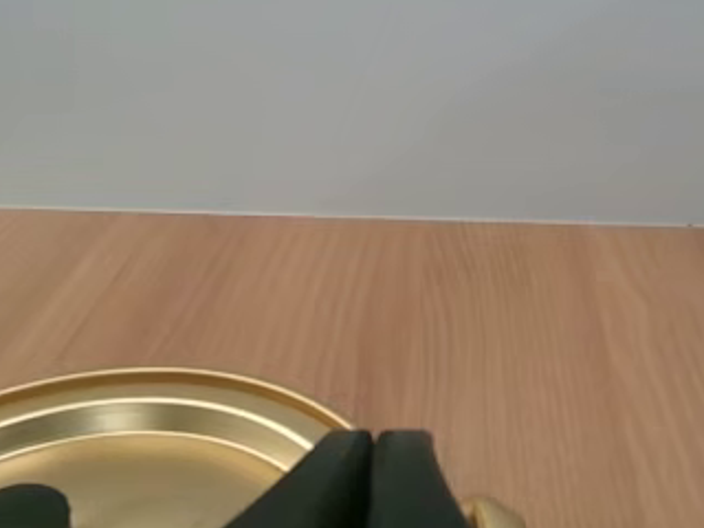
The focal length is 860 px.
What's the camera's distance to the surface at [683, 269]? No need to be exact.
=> Relative to the camera, the surface at [683, 269] sits at a depth of 17 inches.
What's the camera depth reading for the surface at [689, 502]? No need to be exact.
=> In this image, the depth of the surface at [689, 502] is roughly 12 inches.
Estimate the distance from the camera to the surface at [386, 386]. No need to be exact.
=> From the lens, the surface at [386, 386] is about 15 inches away.
